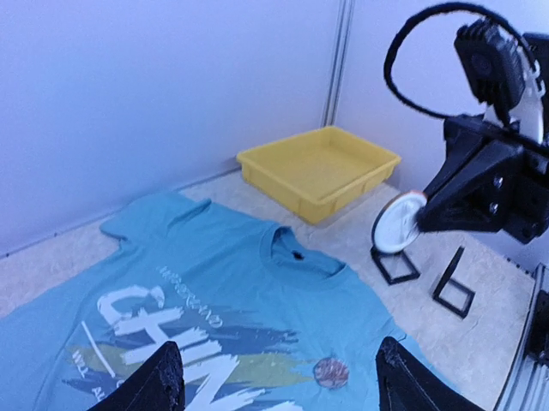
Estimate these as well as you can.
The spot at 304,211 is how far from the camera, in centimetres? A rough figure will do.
Roughly 58 centimetres from the viewpoint.
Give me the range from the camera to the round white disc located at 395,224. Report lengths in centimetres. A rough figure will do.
Around 17 centimetres.
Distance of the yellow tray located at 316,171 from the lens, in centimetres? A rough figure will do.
Its depth is about 76 centimetres.
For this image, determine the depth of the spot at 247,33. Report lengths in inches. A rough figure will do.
Somewhere near 23 inches.
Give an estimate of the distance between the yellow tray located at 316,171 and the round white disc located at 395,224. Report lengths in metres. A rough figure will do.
Best guess: 0.60 metres.
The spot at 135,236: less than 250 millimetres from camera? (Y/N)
N.
